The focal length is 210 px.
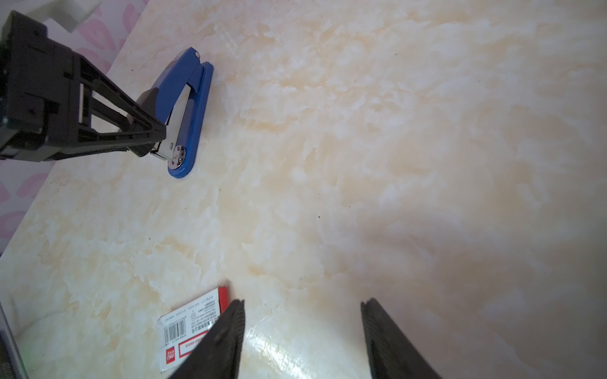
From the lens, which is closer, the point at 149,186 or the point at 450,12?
the point at 450,12

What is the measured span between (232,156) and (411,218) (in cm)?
17.9

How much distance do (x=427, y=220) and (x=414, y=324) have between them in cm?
6.1

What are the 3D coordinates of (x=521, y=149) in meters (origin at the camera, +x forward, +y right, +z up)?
(0.134, 0.139, 0.024)

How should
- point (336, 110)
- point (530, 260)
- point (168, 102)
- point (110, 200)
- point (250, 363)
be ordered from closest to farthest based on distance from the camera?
point (530, 260) < point (250, 363) < point (336, 110) < point (168, 102) < point (110, 200)

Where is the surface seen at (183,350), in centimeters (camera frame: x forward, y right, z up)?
(17.3, -9.7, -12.2)

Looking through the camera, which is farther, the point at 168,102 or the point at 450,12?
the point at 168,102

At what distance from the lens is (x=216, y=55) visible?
29.8cm

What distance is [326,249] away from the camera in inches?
6.41

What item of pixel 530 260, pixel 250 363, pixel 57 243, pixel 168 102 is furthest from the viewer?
pixel 57 243

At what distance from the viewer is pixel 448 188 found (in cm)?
14.3

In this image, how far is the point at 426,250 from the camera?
0.453ft

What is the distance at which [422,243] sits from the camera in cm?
14.0

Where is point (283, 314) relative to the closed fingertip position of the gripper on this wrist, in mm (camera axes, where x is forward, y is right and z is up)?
(67, -13, -38)

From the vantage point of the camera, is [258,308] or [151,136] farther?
[151,136]

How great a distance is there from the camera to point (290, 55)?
0.788 feet

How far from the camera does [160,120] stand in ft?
0.716

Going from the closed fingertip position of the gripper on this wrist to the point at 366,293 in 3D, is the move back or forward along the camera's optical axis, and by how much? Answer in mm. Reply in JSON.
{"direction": "forward", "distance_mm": 50}

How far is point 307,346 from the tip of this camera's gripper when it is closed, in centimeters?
7.5

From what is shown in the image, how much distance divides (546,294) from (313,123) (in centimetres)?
18.5

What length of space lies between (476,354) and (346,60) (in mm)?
227

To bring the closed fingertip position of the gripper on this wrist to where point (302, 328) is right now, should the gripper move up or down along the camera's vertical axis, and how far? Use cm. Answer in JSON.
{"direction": "down", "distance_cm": 4.3}

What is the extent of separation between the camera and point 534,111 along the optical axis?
137mm

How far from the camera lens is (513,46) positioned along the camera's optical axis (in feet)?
0.501

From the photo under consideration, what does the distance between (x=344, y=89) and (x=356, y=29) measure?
6.7cm

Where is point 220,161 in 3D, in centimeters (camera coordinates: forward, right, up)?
(23.4, -8.9, 2.9)

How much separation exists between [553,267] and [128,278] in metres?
0.355
